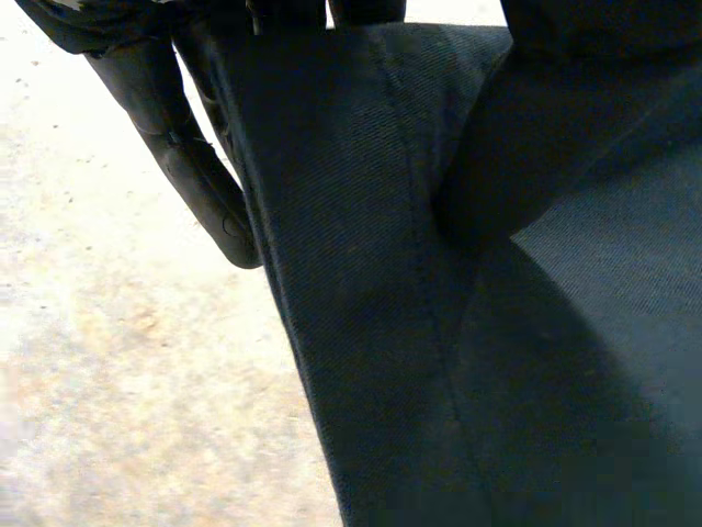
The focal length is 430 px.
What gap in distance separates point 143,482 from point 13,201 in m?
0.358

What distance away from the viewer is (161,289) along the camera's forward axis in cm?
52.6

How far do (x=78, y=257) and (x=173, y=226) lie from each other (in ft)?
0.368

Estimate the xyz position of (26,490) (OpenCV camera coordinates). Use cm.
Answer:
(-35.8, 24.5, 47.0)

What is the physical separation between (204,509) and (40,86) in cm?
54.0

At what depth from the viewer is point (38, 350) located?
48.4 centimetres

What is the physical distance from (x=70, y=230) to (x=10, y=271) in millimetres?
77

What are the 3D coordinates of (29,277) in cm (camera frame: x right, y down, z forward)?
(-36.9, 1.1, 48.7)

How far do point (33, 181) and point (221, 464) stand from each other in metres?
0.402

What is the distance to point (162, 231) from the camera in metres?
0.531

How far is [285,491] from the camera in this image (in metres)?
0.546

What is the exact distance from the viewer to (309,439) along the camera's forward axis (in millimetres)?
560

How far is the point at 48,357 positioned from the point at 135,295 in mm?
113

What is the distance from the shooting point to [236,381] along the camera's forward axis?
541mm

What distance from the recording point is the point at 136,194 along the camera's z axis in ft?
1.722

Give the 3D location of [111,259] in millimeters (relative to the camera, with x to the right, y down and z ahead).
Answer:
(-288, -9, 512)

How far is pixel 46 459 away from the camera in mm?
477

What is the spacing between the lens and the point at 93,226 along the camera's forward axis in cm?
50.9
